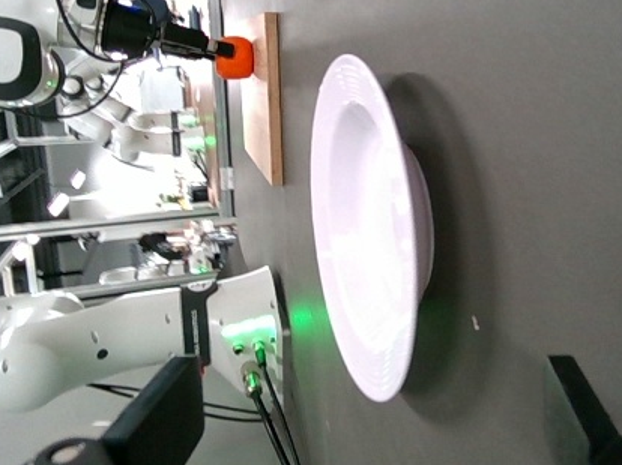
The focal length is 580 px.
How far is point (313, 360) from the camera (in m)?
0.698
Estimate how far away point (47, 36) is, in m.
0.784
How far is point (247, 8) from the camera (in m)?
1.006
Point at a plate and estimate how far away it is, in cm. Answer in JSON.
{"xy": [370, 191], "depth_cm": 41.7}
